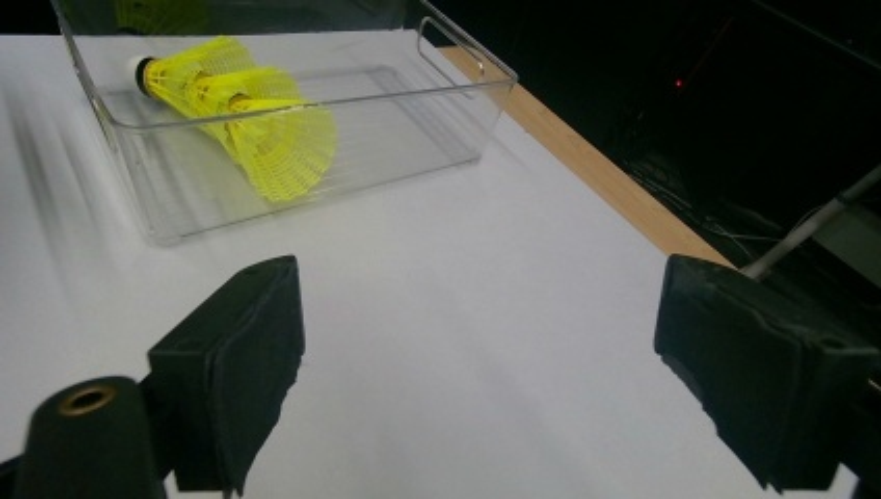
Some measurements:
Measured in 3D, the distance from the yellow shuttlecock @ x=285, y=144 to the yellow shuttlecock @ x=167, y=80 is 11.2 cm.
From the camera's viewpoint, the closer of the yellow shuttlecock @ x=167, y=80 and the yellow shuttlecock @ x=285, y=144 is the yellow shuttlecock @ x=285, y=144.
